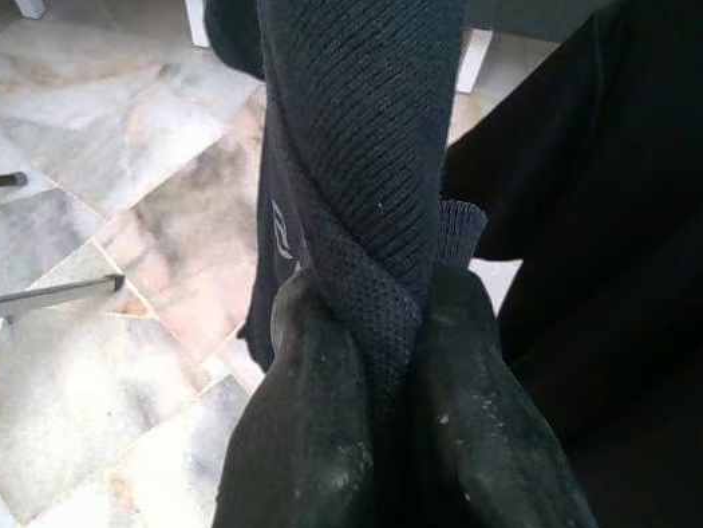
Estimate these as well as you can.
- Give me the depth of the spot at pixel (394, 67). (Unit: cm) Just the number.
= 6
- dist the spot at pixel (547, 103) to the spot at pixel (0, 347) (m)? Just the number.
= 0.82
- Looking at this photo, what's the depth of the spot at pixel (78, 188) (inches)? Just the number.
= 37
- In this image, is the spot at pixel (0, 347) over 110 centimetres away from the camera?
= no
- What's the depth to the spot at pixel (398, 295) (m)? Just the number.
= 0.07
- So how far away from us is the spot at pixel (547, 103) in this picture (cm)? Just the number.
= 30
